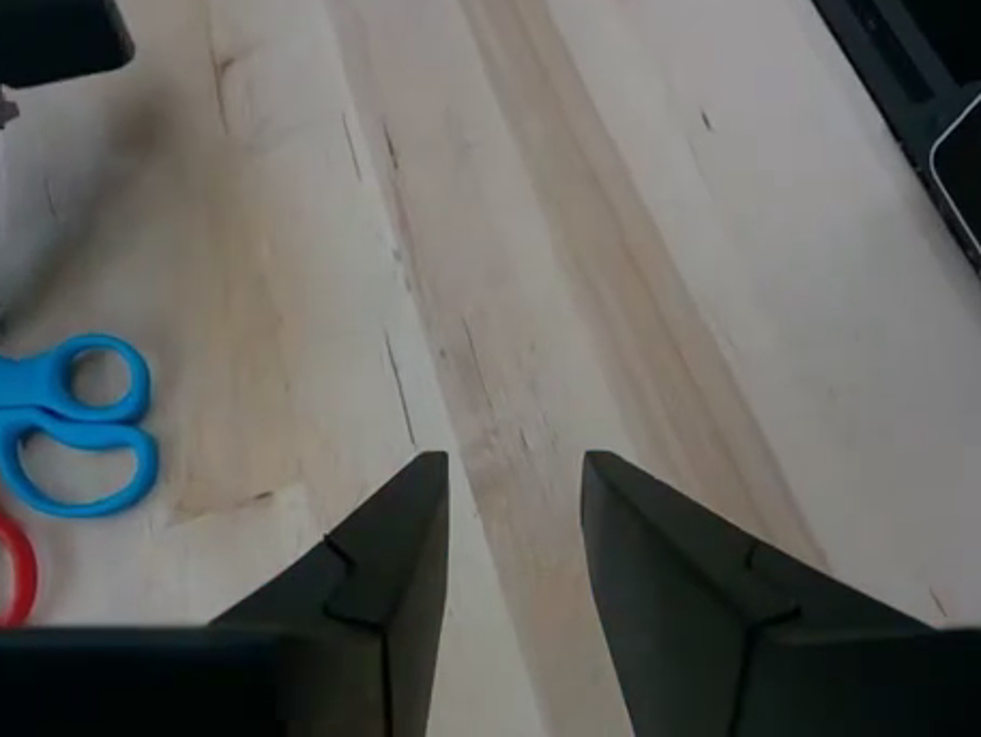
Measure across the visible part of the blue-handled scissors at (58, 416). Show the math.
Physical size ≈ 5.3 cm
Opposite edges: (46, 353), (77, 515)
Size in pixels = sqrt((77 - 46)^2 + (515 - 353)^2) = 165 px
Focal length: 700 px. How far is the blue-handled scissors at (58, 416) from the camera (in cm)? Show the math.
Distance from the camera = focal length * physical size / size in pixels = 700 * 5.3 / 165 = 22.5 cm
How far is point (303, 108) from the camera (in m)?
0.235
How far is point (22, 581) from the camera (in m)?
0.204
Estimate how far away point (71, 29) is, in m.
0.189
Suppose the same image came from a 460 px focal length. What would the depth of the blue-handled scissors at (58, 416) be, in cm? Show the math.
Distance from the camera = focal length * physical size / size in pixels = 460 * 5.3 / 165 = 14.8 cm
